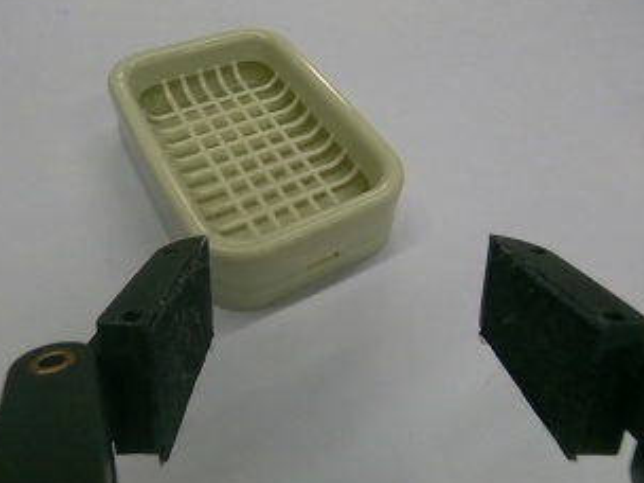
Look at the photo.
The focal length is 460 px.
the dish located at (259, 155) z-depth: 7 inches.
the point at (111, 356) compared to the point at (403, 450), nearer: The point at (111, 356).
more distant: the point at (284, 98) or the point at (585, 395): The point at (284, 98).
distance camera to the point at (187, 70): 8 inches.
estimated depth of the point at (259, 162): 7 inches.
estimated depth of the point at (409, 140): 9 inches.
